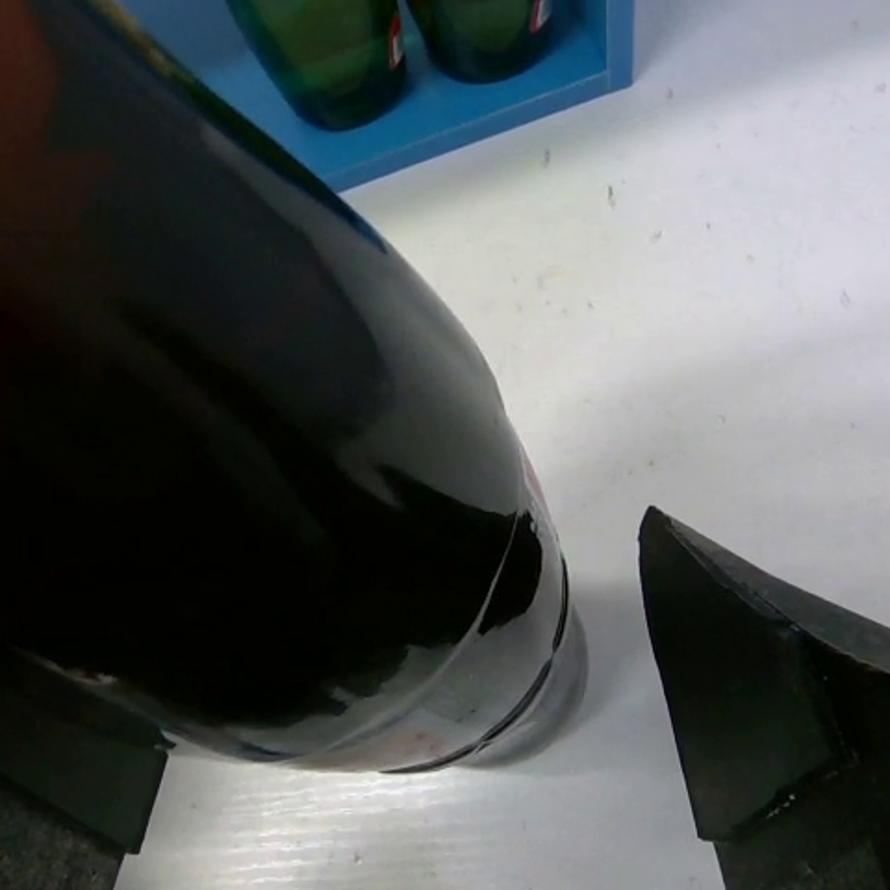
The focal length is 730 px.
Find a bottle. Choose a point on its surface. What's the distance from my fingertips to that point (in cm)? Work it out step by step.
Where the fingertips would meet: at (426, 531), depth ≈ 14.9 cm
Bottle: at (332, 54), depth ≈ 30.4 cm
Forward = object depth - fingertip depth = 30.4 - 14.9 = 15.5 cm
Right of the fingertips ≈ -4.5 cm
Down from the fingertips ≈ -18.1 cm
Distance = √(forward² + right² + down²) = √(15.5² + (-4.5)² + (-18.1)²) = 24.3 cm
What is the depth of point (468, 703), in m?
0.10
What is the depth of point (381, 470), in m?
0.06
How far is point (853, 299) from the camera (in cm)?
26.5
